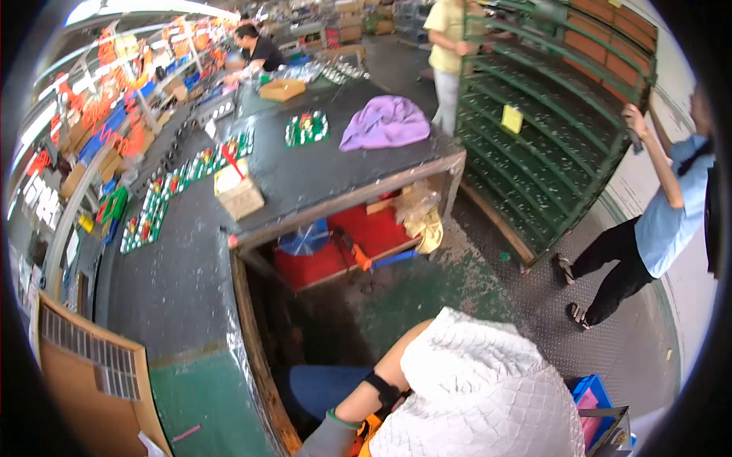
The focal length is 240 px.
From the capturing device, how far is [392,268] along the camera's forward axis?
4.124ft

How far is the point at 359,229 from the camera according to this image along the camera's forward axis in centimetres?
107.9

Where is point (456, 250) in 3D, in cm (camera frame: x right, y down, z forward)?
(53.7, 17.9, 131.9)

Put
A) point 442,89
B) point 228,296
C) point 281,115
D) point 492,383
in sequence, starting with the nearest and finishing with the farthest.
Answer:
point 492,383, point 228,296, point 281,115, point 442,89

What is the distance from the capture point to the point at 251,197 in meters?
0.580

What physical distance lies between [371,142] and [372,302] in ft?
2.707

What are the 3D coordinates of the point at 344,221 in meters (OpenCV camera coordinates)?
(-0.102, 0.008, 1.107)

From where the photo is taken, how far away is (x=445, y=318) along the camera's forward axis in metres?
0.297

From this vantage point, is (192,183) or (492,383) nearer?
(492,383)

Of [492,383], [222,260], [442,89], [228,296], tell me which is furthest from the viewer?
[442,89]

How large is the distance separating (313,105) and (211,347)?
101.0 centimetres

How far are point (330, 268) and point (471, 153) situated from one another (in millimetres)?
1048

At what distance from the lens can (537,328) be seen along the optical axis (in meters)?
0.943

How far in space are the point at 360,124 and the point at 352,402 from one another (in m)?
0.785

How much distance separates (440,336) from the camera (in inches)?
10.02

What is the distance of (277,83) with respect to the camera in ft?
3.754

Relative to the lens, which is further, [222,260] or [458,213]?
[458,213]

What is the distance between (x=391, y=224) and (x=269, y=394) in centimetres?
83.0

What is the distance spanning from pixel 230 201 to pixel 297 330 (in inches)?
29.63

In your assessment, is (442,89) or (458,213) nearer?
(442,89)

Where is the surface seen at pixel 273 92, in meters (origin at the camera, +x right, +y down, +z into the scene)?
(-0.524, -0.723, 1.103)

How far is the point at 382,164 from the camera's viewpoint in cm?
66.4

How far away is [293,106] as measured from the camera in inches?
38.58
